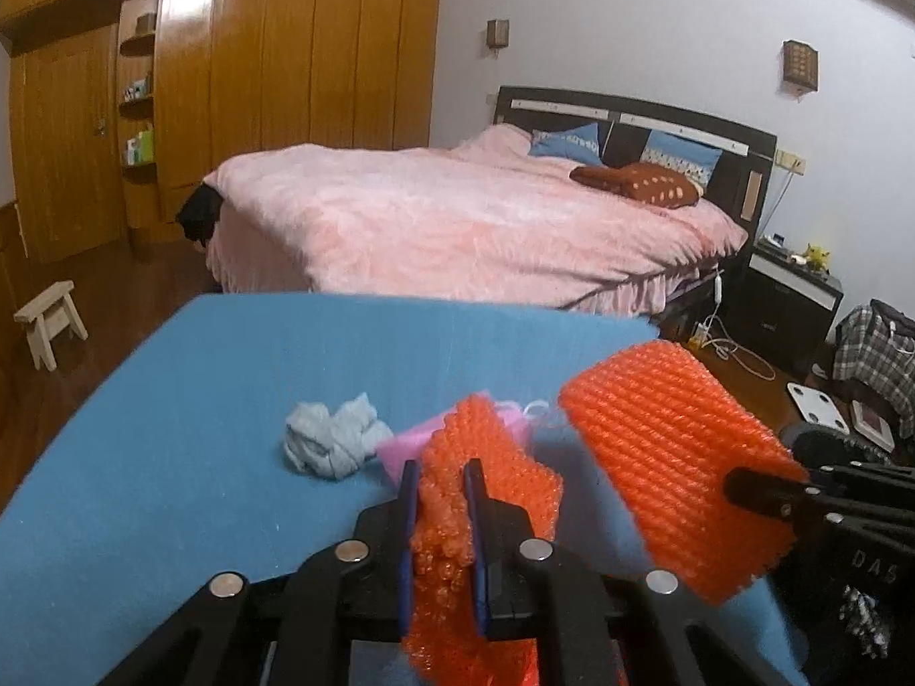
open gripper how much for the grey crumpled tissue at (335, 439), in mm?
44 mm

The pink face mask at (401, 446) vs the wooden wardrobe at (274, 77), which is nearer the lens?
The pink face mask

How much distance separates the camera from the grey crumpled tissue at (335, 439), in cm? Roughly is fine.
24 cm

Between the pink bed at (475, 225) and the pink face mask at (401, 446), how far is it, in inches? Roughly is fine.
22 in

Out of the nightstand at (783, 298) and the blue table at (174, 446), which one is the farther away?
The nightstand

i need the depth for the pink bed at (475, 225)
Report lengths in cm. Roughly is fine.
70 cm

